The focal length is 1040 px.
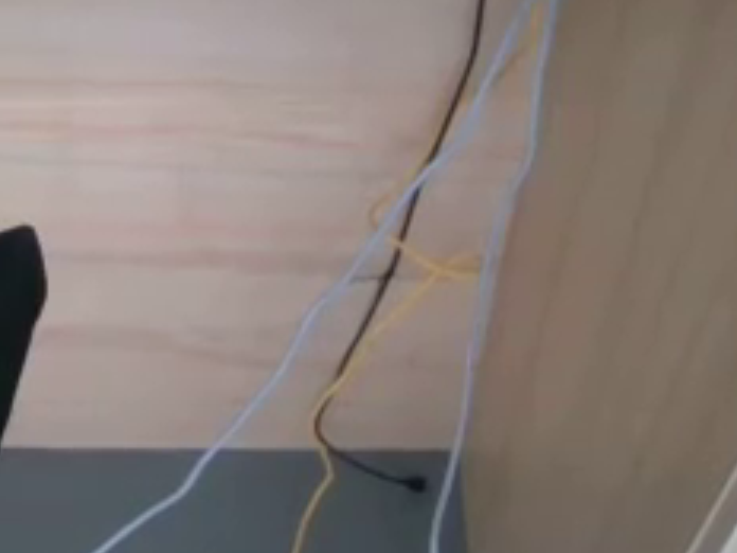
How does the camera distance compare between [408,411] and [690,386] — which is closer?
[690,386]

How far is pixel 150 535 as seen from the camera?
1150 millimetres

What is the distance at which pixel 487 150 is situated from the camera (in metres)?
0.927

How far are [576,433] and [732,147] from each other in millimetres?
304

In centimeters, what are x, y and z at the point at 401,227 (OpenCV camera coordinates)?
(3.0, -4.2, 99.2)

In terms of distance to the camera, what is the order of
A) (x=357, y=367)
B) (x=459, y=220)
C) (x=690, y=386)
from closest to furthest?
1. (x=690, y=386)
2. (x=459, y=220)
3. (x=357, y=367)

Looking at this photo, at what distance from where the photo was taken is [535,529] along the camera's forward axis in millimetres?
887

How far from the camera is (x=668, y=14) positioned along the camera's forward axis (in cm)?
60.9

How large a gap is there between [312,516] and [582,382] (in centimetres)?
50.8

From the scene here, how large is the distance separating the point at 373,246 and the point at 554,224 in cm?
23.6

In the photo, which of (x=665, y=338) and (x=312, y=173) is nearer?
(x=665, y=338)

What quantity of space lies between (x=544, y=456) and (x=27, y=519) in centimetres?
61.0

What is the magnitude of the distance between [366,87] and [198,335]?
1.158 ft

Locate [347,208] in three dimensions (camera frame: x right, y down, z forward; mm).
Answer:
(-21, -60, 989)

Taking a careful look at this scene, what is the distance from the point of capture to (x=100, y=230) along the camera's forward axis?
1003 mm

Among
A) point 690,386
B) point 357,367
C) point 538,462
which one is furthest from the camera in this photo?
point 357,367

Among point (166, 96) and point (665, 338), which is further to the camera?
point (166, 96)

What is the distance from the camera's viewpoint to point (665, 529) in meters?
0.598

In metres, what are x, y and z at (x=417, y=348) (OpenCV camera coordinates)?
(0.050, 0.080, 1.113)

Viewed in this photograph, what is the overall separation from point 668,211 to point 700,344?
0.294ft

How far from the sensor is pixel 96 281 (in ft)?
3.450

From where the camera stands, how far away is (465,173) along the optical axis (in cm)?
94.6

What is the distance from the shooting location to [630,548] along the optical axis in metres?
0.652
